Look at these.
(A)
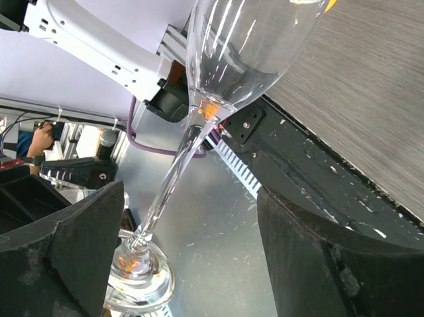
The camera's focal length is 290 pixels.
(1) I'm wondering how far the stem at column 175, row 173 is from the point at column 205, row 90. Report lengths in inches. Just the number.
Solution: 2.0
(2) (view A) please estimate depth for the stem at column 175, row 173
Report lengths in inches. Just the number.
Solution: 6.3
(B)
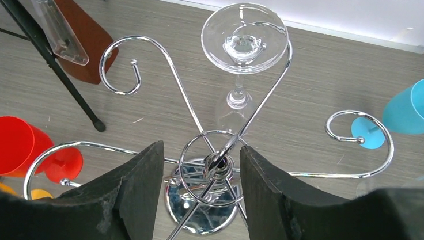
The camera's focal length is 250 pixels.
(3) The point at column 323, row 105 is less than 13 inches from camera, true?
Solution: No.
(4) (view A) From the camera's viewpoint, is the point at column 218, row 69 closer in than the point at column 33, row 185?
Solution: Yes.
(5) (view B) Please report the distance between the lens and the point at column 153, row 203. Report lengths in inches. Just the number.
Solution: 4.7
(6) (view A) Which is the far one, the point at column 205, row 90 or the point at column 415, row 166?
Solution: point at column 415, row 166
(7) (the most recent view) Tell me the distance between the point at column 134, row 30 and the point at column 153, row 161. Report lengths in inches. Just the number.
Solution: 22.4
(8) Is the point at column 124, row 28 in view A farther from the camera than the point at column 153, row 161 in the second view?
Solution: Yes.
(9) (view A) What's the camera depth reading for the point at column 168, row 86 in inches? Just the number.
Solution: 16.5
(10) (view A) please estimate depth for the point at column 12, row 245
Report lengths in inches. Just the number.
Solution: 2.7
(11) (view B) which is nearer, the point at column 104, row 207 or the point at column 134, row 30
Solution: point at column 104, row 207
